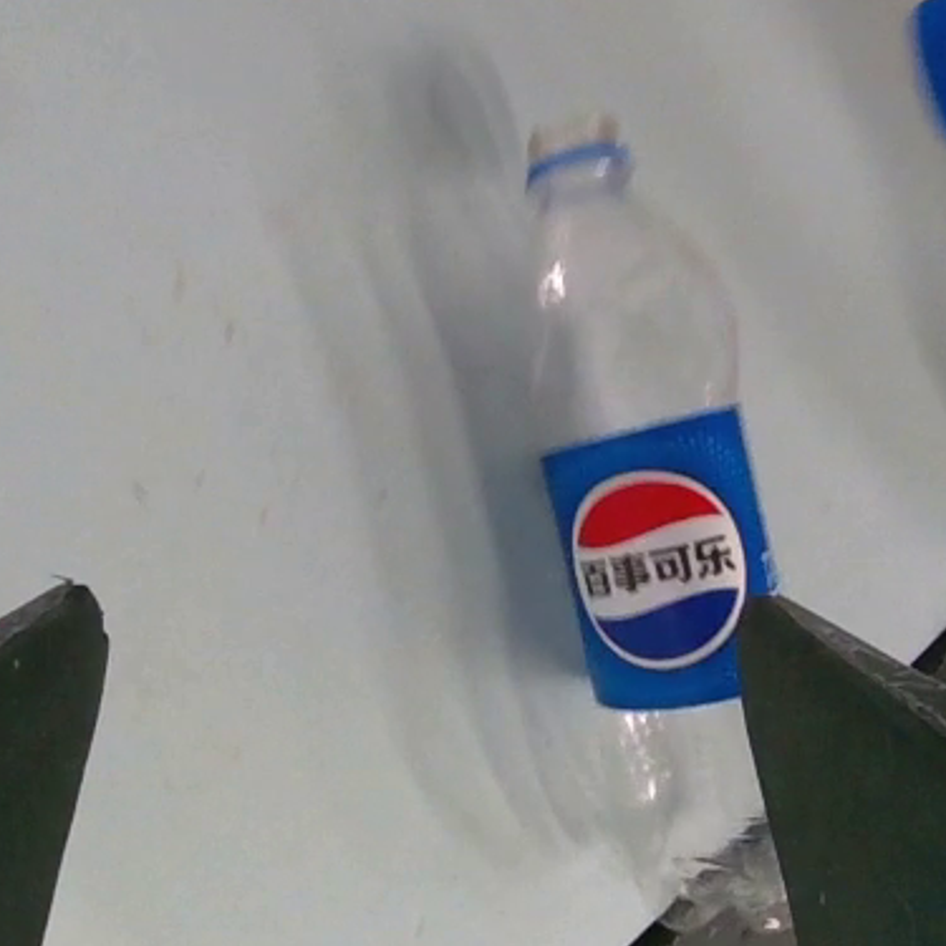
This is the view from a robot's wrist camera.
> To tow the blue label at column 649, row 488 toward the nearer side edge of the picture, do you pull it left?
no
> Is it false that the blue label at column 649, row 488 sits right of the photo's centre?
no
